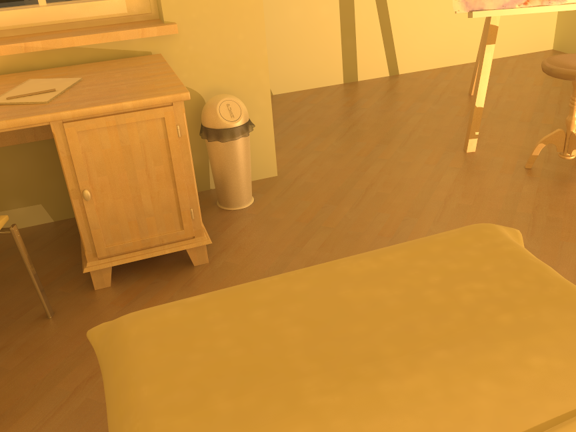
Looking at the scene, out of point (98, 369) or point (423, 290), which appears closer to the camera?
point (423, 290)

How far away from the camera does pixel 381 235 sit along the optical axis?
2.53 meters

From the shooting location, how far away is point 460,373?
3.93 ft

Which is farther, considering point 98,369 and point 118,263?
point 118,263

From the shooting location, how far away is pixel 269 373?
1.24 metres

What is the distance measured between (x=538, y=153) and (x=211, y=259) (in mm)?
1733

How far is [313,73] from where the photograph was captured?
4.45 m

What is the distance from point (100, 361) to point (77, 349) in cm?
66

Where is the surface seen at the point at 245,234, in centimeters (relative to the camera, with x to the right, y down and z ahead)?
(-19, 8, 261)

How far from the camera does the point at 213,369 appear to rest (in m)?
1.26

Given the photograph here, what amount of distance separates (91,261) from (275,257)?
2.34 feet

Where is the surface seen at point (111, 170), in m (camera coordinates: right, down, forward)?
(-0.63, -0.16, 2.13)

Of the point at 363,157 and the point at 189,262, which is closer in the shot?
the point at 189,262

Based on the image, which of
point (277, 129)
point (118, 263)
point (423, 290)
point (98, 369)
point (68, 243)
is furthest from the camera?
point (277, 129)

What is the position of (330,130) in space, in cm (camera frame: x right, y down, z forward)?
(27, -54, 369)

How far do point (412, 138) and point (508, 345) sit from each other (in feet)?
7.72

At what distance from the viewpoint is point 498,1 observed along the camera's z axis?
2.95 meters

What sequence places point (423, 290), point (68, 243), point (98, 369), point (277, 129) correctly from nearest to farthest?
1. point (423, 290)
2. point (98, 369)
3. point (68, 243)
4. point (277, 129)

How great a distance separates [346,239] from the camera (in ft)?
8.26

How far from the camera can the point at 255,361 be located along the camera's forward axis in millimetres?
1275

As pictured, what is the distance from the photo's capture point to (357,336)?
1324 mm

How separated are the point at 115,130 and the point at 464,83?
3.09 meters

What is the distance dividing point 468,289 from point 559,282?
0.73ft
